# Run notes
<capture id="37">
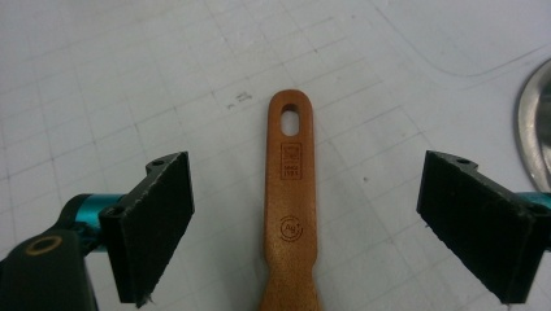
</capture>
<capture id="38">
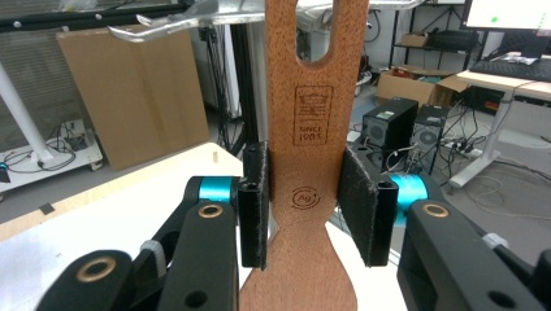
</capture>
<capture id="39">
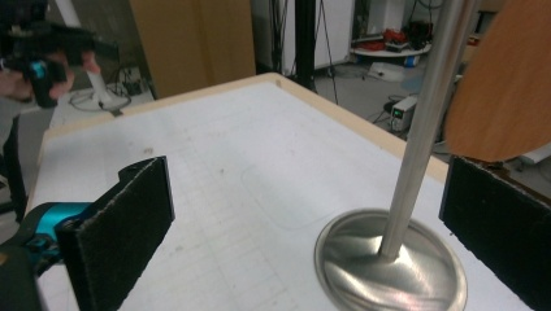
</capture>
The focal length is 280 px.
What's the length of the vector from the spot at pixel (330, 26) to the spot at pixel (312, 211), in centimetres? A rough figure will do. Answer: 233 centimeters.
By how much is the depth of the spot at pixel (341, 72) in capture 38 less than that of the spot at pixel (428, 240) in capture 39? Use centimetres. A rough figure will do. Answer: 23 centimeters.
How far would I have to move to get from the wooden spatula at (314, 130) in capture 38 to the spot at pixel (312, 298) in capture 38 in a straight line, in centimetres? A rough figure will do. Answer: 7 centimeters.
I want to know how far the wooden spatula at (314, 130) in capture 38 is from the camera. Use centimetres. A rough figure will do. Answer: 9 centimeters.
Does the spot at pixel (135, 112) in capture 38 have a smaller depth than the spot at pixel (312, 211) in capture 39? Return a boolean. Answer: False
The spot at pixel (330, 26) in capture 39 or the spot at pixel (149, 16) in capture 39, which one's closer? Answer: The spot at pixel (149, 16) in capture 39.
